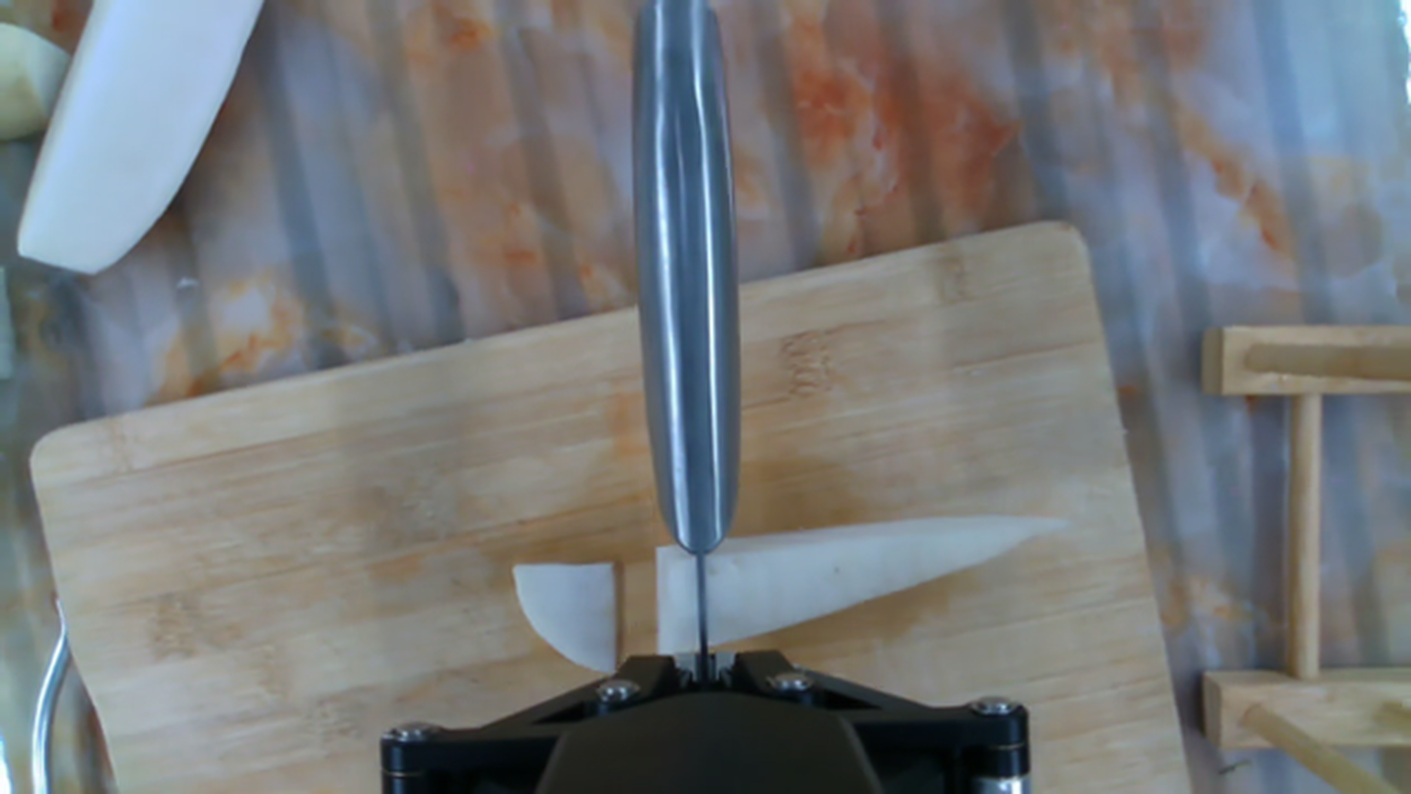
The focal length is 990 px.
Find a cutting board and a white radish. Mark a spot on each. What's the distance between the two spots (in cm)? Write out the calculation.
Cutting board: at (296, 519), depth ~ 31.4 cm
White radish: at (565, 594), depth ~ 30.9 cm
Difference across the image ~ 8.8 cm
Depth difference = 31.4 - 30.9 = 0.5 cm
Total distance = sqrt(difference across the image**2 + depth difference**2) = sqrt(8.8**2 + 0.5**2) = 8.8 cm
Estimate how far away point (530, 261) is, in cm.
32.7
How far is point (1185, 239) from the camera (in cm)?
32.8
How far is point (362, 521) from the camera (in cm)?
31.4
